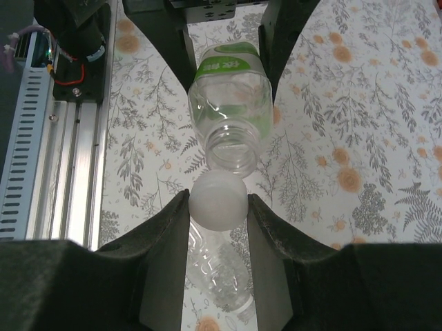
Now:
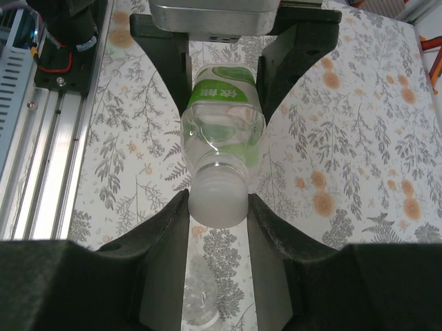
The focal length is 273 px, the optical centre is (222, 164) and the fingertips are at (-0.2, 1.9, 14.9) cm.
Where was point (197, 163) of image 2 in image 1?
[206, 132]
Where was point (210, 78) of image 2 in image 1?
[213, 55]
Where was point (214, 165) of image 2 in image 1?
[223, 129]
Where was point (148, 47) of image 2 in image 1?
[143, 25]
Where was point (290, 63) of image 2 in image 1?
[286, 18]
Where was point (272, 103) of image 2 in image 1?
[276, 67]
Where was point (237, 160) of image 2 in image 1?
[246, 122]
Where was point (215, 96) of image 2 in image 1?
[218, 69]
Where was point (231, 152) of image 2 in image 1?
[239, 115]
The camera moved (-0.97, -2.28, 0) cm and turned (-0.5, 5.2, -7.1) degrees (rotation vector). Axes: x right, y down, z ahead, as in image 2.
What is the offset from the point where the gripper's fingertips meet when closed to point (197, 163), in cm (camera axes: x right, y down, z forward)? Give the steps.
Same point in image 1: (206, 132)
Lens distortion: small
With the camera's turn undone = (206, 132) rotated by (0.5, -5.2, 7.1) degrees = (185, 126)
Shift in y = 126 − 163 = -37 px
Pixels from centre = 126 − 164 = -38 px
Depth = (focal length × move down − pixels from centre × move ahead) / shift = (273 × (-2.28) − (-38) × 0) / (-37) = (-622.44 − 0) / (-37) = -622.44 / (-37) = 16.8 cm
Right of the camera = (x − centre x) × depth / focal length = (197 − 222) × 16.8 / 273 = -1.5 cm
Down from the camera = (y − centre y) × depth / focal length = (163 − 164) × 16.8 / 273 = -0.1 cm
Offset = (right, down, depth) − fingertips = (-1.5, -0.1, 16.8) − (-0.2, 1.9, 14.9) = (-1.3, -2.0, 1.9) cm
Would closing now pinch that exact spot? no
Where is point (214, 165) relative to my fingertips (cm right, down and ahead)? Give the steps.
Same point in image 1: (223, 129)
Lens distortion: small
With the camera's turn undone = (223, 129) rotated by (0.5, -5.2, 7.1) degrees = (203, 125)
Shift in y = 125 − 165 = -40 px
Pixels from centre = 125 − 164 = -39 px
Depth = (focal length × move down − pixels from centre × move ahead) / shift = (273 × (-2.28) − (-39) × 0) / (-40) = (-622.44 − 0) / (-40) = -622.44 / (-40) = 15.6 cm
Right of the camera = (x − centre x) × depth / focal length = (214 − 222) × 15.6 / 273 = -0.5 cm
Down from the camera = (y − centre y) × depth / focal length = (165 − 164) × 15.6 / 273 = 0.1 cm
Offset = (right, down, depth) − fingertips = (-0.5, 0.1, 15.6) − (-0.2, 1.9, 14.9) = (-0.3, -1.8, 0.7) cm
Would closing now pinch that exact spot? no
